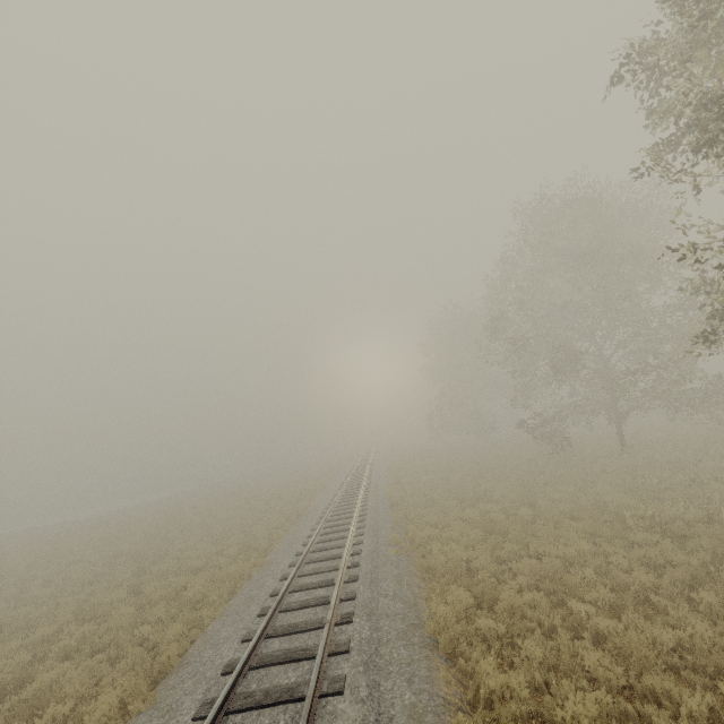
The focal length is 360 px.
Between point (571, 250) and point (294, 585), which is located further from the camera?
point (571, 250)

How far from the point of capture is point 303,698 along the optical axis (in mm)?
5867

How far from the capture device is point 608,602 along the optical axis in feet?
24.8

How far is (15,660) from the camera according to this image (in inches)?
372

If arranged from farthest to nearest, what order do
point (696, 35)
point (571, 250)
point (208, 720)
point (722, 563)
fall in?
point (571, 250)
point (722, 563)
point (696, 35)
point (208, 720)

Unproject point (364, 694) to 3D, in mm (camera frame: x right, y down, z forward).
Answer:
(46, 5356, 5840)

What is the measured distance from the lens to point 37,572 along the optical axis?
19359mm

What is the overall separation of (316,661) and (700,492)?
14.2 m

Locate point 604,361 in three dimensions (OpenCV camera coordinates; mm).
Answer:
(16276, -38, 24281)

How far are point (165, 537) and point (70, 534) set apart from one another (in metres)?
16.5

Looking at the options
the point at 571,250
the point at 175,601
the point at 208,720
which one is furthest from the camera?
the point at 571,250

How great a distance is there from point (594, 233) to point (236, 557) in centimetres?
2694

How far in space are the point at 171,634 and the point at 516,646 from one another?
841cm

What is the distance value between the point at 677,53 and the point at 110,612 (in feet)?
66.8

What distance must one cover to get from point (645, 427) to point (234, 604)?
113ft

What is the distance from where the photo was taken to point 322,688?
599 cm

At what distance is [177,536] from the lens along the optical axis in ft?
74.8

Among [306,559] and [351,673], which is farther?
[306,559]

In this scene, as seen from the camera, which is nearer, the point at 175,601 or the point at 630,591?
the point at 630,591

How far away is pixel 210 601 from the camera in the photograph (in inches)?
444

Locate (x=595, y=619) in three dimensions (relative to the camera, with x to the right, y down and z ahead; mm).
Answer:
(4474, 4929, 6934)
